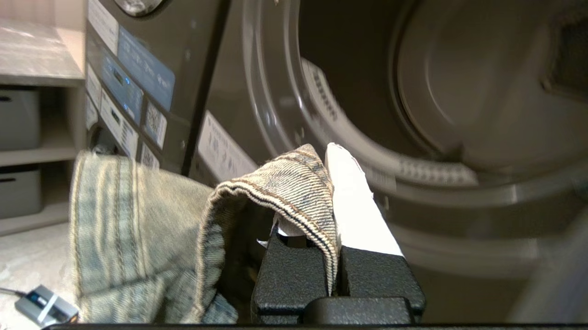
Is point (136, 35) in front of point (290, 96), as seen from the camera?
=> No.
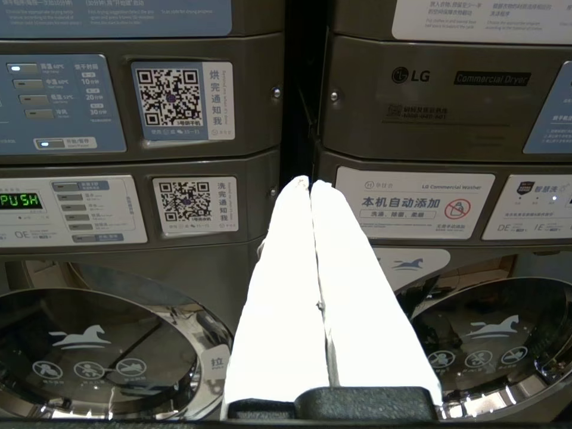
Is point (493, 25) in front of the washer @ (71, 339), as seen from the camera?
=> Yes.
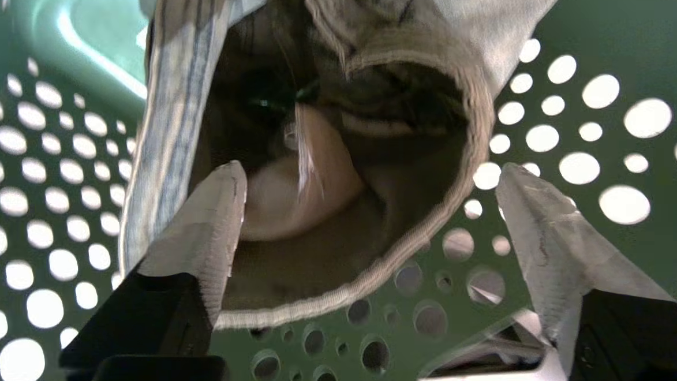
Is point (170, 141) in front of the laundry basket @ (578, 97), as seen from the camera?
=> Yes.
